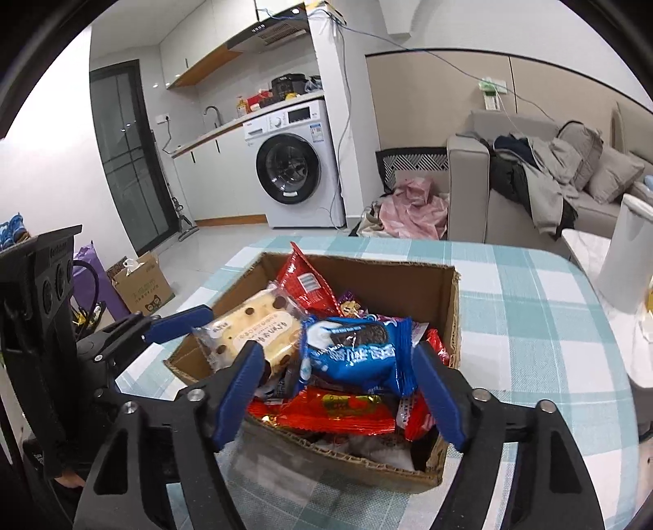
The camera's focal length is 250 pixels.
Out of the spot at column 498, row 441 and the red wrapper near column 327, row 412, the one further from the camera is the red wrapper near column 327, row 412.
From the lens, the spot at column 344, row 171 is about fifty-five inches away.
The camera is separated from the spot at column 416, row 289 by eight inches.
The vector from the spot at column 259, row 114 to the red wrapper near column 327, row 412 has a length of seventy-one inches.
